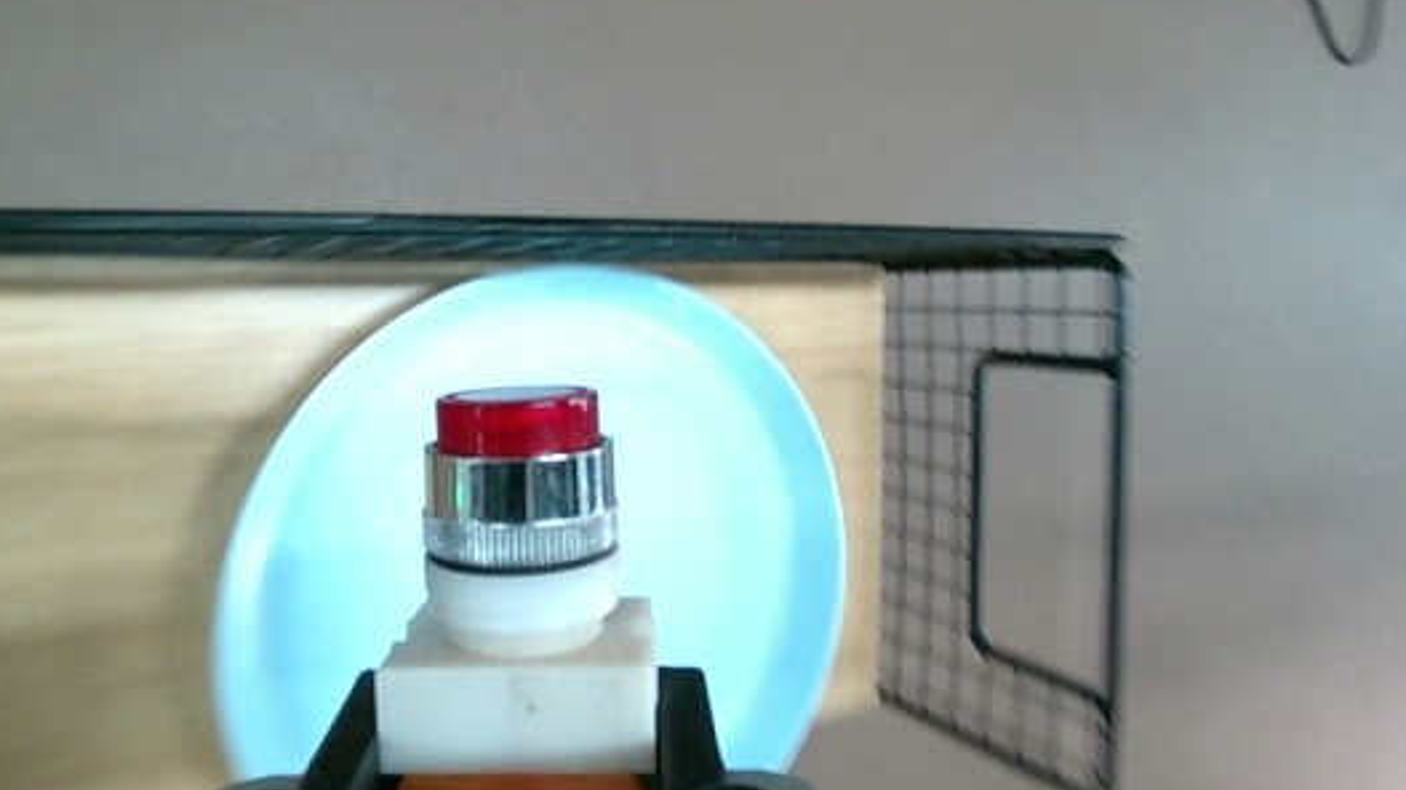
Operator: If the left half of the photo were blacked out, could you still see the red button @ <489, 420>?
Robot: No.
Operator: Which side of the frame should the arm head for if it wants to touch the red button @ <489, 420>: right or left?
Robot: Left.
